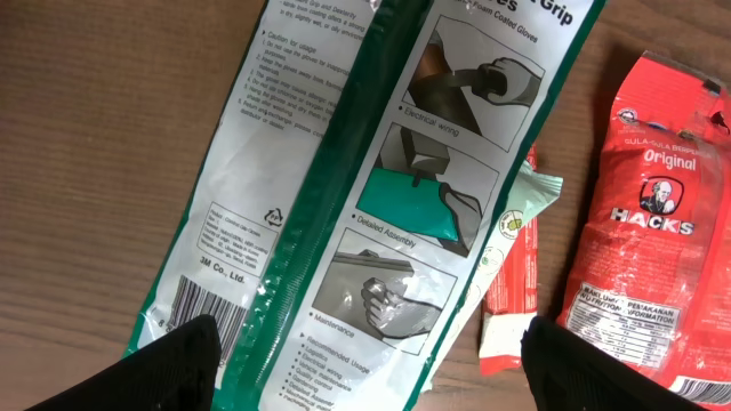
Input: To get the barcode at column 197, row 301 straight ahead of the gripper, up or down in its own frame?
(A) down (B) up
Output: A
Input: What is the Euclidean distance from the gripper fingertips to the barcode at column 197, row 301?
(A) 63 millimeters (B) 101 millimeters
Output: B
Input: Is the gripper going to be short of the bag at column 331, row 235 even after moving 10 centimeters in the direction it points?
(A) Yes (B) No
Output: B
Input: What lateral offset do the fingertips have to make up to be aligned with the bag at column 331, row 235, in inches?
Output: left by 0.6 inches
